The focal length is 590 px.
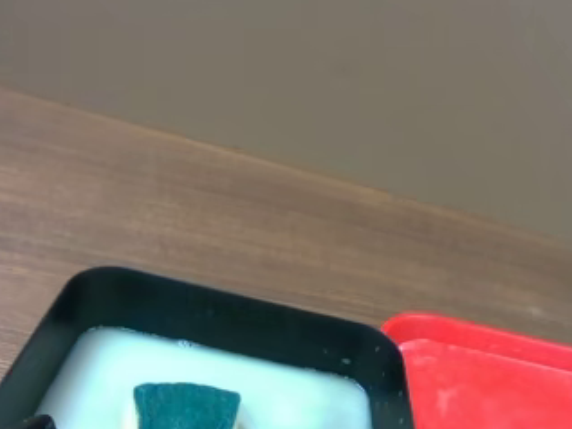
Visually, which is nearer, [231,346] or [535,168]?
[231,346]

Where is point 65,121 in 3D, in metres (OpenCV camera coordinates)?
(-0.202, -0.086, 0.578)

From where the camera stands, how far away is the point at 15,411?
0.866 feet

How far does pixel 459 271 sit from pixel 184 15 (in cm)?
34.7

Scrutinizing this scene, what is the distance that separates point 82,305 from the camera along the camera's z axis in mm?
331

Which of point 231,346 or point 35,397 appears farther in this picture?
point 231,346

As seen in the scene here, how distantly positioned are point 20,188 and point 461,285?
1.180ft

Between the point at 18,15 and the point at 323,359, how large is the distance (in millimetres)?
441

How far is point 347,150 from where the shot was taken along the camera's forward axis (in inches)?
24.25

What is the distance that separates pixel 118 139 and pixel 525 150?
1.349 feet

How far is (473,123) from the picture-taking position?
1.943 feet

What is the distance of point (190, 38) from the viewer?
22.61 inches

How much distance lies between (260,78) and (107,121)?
0.511 feet

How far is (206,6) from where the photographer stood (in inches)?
22.02

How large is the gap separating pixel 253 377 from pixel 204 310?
48 mm

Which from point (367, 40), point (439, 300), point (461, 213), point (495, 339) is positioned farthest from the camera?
point (461, 213)

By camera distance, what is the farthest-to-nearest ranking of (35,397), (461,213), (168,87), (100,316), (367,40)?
(461,213)
(168,87)
(367,40)
(100,316)
(35,397)

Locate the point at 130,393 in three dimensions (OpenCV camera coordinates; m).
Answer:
(-0.079, 0.093, 0.310)

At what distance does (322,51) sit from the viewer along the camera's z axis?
1.871 ft

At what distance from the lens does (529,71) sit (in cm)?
56.2

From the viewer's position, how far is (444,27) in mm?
549

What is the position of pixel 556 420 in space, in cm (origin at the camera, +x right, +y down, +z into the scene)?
(18.2, 13.9, 36.9)

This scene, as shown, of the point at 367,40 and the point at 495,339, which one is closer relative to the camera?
the point at 495,339
